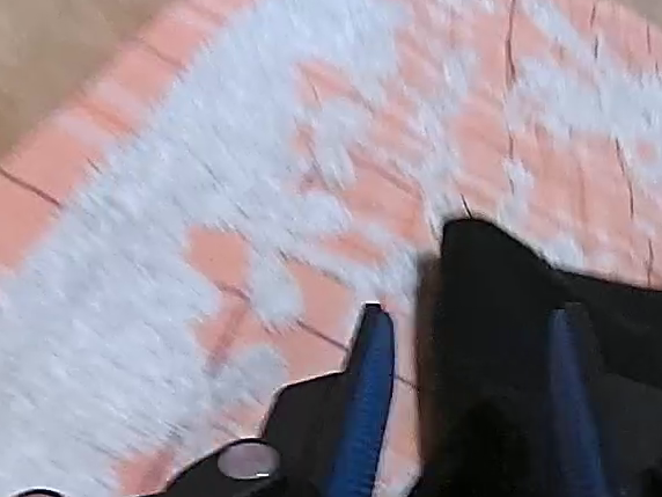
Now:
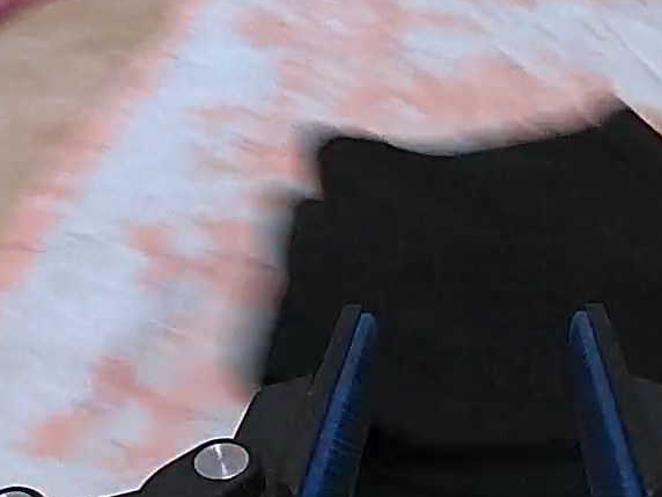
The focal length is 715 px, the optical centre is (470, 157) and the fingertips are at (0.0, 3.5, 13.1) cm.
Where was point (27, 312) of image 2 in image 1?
[31, 318]
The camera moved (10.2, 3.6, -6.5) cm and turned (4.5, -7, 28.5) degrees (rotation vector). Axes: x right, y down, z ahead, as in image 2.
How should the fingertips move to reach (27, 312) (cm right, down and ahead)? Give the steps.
In image 1: (31, 318)
Lens distortion: too large to triangulate
Estimated depth ≈ 21.4 cm
Right of the camera ≈ -15.8 cm
Down from the camera ≈ 5.5 cm
Offset = (right, down, depth) − fingertips = (-15.8, 5.5, 21.4) − (0.0, 3.5, 13.1) = (-15.8, 2.0, 8.3) cm
Between the fingers? no
